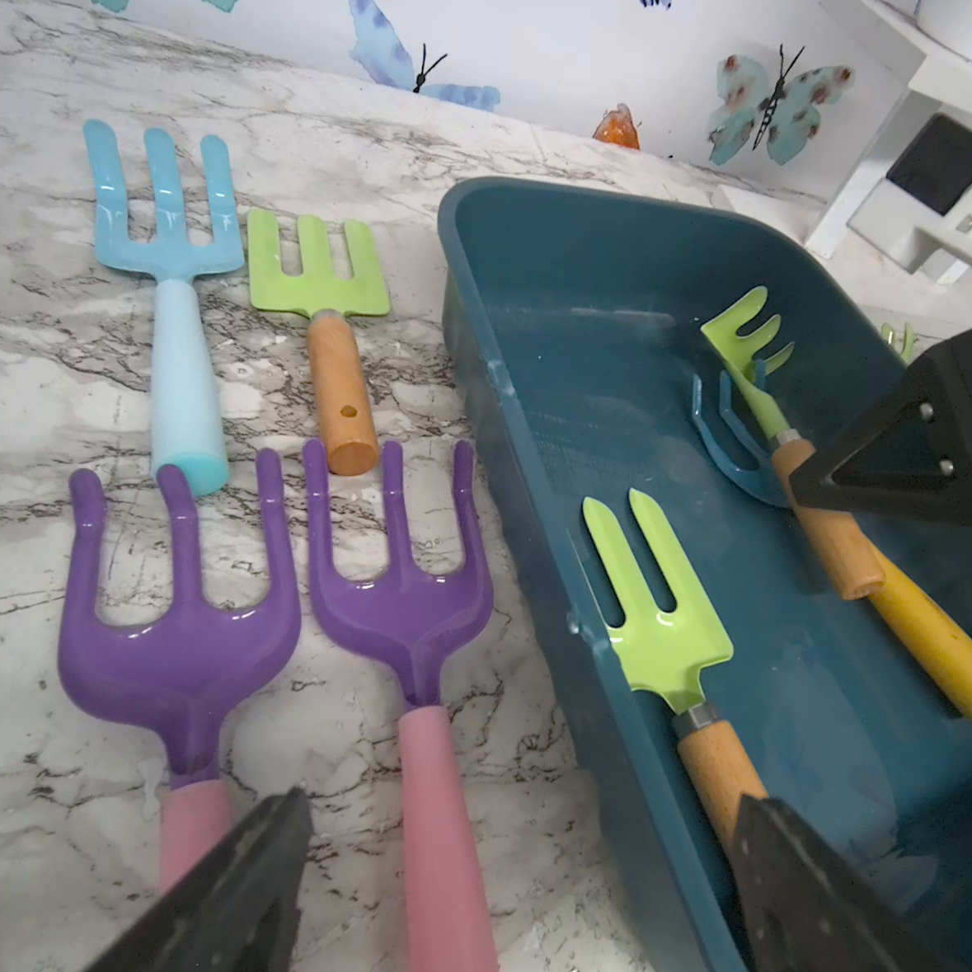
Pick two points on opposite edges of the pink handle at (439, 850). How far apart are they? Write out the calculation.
Real span ≈ 2.1 cm
Edges: (403, 856), (475, 846)
Span in pixels = sqrt((475 - 403)^2 + (856 - 846)^2) = 73 px
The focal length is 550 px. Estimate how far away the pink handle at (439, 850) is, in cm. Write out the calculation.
Distance = focal length * real span / span in pixels = 550 * 2.1 / 73 = 15.8 cm
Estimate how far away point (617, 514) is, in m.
0.272
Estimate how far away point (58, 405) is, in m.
0.223
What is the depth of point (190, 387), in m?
0.218
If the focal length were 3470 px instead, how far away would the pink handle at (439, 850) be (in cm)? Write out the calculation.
Distance = focal length * real span / span in pixels = 3470 * 2.1 / 73 = 99.8 cm
